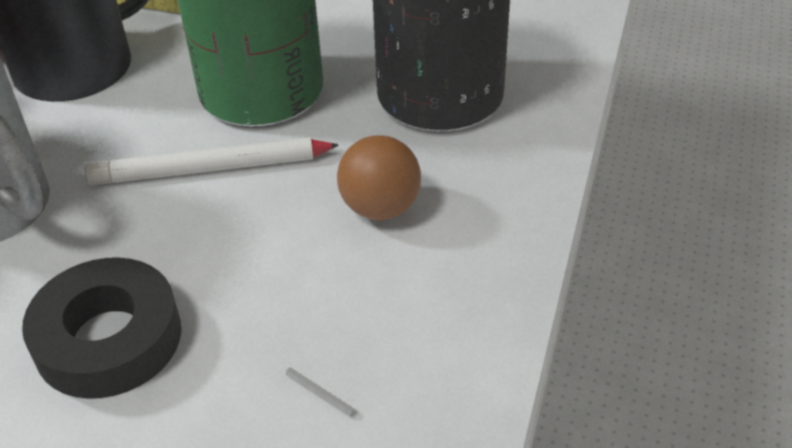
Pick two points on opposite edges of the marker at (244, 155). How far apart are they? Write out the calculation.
Actual size ≈ 13.5 cm
Opposite edges: (85, 174), (337, 145)
Size in the image = √((337 − 85)² + (174 − 145)²) = 254 px
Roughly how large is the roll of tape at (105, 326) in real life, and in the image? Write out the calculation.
Actual size ≈ 6.5 cm
Opposite edges: (32, 358), (173, 297)
Size in the image = √((173 − 32)² + (358 − 297)²) = 154 px
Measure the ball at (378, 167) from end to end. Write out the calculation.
Actual size ≈ 4.1 cm
Opposite edges: (378, 135), (378, 219)
Size in the image = 219 − 135 = 84 px
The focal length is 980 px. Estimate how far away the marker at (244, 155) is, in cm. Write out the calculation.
Depth = focal length × actual size ÷ size in the image = 980 × 13.5 ÷ 254 = 52.1 cm
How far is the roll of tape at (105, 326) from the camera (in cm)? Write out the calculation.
Depth = focal length × actual size ÷ size in the image = 980 × 6.5 ÷ 154 = 41.4 cm
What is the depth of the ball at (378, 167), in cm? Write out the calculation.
Depth = focal length × actual size ÷ size in the image = 980 × 4.1 ÷ 84 = 47.8 cm
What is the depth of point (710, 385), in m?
1.188
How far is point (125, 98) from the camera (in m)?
0.578
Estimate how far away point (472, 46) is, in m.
0.506
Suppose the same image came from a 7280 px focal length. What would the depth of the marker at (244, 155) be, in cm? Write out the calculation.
Depth = focal length × actual size ÷ size in the image = 7280 × 13.5 ÷ 254 = 386.9 cm
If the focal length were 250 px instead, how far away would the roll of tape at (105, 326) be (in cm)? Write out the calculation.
Depth = focal length × actual size ÷ size in the image = 250 × 6.5 ÷ 154 = 10.6 cm
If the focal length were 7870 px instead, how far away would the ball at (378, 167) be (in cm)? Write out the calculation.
Depth = focal length × actual size ÷ size in the image = 7870 × 4.1 ÷ 84 = 384.1 cm
